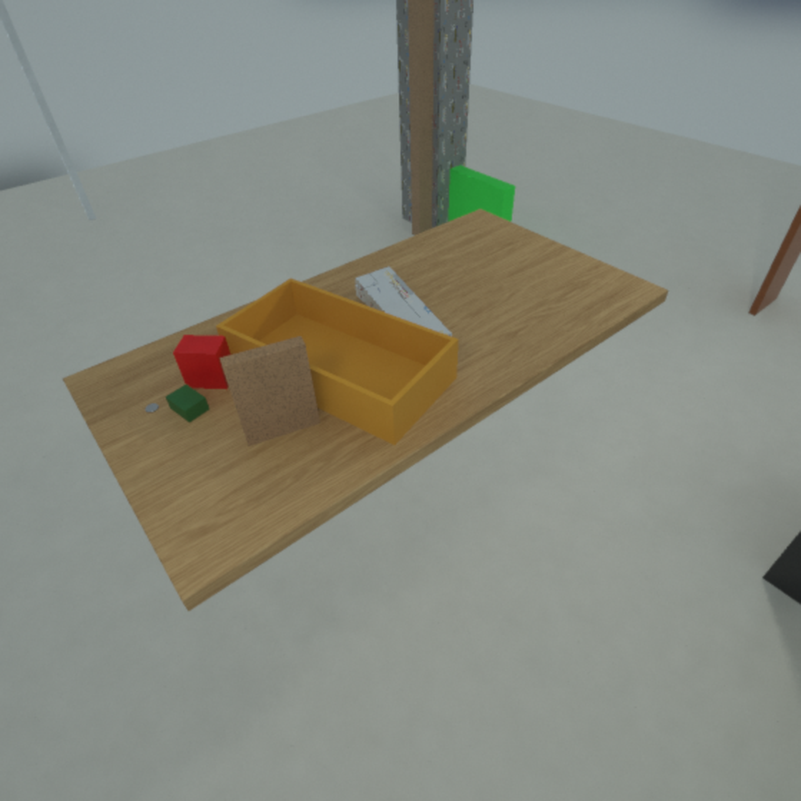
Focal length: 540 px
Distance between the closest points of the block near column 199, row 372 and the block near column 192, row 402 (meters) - 0.018 m
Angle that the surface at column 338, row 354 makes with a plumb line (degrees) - 90 deg
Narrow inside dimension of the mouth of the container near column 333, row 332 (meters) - 0.166 m
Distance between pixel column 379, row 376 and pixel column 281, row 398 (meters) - 0.192 m
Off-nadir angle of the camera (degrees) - 47 deg
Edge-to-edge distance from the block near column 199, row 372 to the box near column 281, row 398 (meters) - 0.125 m
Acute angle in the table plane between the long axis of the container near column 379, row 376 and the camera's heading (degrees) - 54 deg
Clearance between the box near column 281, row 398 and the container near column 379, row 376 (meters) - 0.014 m
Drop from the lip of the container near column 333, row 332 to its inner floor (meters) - 0.073 m
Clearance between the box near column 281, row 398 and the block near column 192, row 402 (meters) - 0.096 m
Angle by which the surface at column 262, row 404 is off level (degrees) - 90 deg
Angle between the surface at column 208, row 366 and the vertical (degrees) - 0 deg
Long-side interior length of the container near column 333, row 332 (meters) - 0.345 m
